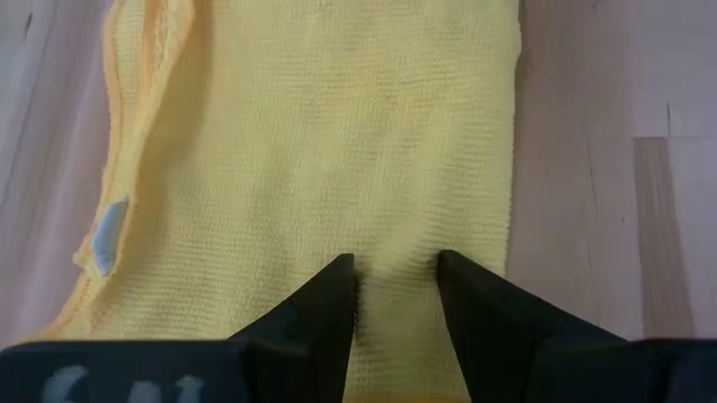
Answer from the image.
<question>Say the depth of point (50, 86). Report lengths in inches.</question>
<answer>I'd say 6.8in.</answer>
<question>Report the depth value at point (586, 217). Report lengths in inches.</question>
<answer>Somewhere near 4.1in.</answer>
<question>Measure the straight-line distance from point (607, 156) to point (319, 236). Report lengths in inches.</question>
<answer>About 3.5in.</answer>
